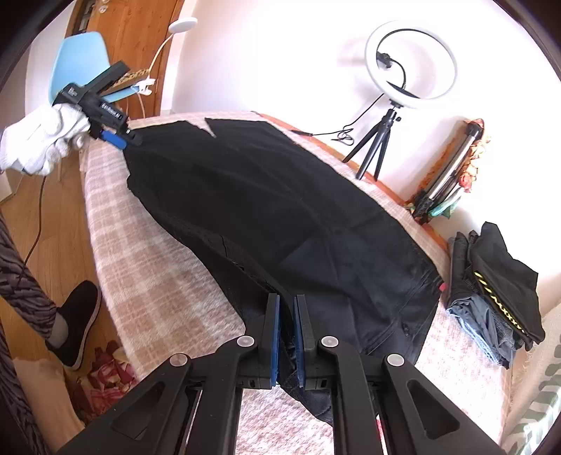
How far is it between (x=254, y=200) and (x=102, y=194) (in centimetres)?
22.8

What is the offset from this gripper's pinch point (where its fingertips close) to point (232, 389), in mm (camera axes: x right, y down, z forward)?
(-16, 6, -78)

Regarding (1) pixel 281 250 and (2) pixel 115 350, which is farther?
(2) pixel 115 350

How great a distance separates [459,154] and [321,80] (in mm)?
481

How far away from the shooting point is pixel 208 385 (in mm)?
52

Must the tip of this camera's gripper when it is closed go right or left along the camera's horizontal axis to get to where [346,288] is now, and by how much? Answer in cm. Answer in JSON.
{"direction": "right", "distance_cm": 6.3}

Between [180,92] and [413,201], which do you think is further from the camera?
[180,92]

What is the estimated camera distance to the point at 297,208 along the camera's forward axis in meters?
0.271

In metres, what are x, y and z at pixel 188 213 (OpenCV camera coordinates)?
(-0.112, -0.035, 0.242)

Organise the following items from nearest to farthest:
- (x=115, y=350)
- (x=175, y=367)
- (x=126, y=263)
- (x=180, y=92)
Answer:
(x=175, y=367), (x=126, y=263), (x=115, y=350), (x=180, y=92)

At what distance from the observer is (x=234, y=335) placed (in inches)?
6.76

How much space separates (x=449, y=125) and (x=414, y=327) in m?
0.490

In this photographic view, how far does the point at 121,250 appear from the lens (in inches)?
7.28

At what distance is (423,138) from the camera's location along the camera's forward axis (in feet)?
1.408

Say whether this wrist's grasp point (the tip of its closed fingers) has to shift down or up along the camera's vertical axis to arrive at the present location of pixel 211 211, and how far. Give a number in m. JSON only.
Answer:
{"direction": "up", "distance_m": 0.074}

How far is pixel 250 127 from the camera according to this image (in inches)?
20.82

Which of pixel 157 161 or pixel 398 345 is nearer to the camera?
pixel 398 345

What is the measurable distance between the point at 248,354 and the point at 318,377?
1.02 inches

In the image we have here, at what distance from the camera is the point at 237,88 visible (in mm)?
822

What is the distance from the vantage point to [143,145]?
32.9 cm

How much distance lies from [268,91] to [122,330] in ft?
2.958

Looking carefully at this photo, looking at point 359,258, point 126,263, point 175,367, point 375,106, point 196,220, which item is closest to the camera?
point 175,367

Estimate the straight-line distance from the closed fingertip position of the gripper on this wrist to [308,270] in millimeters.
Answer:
95

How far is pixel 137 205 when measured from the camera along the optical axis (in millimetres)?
233

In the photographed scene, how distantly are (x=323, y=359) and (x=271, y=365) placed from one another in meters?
0.019

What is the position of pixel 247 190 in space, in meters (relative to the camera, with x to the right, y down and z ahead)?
(-0.047, -0.070, 0.286)

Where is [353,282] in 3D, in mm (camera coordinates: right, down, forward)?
(74, 42, 216)
